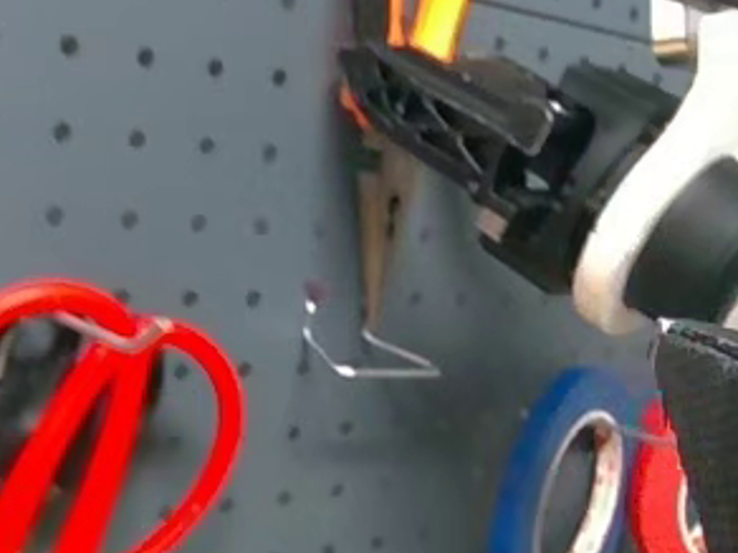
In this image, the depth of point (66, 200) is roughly 27 cm.
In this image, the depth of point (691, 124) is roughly 27 cm.
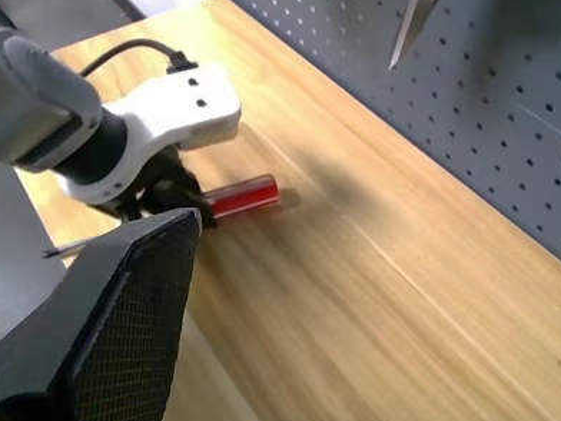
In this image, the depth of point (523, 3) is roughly 31 cm.
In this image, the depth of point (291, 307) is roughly 40 cm.
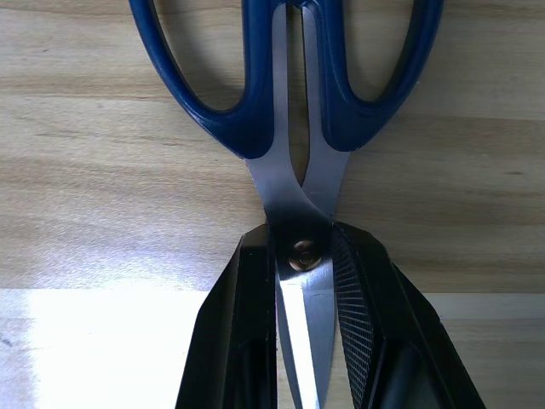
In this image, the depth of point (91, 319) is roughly 12 cm.
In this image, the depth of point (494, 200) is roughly 11 cm.
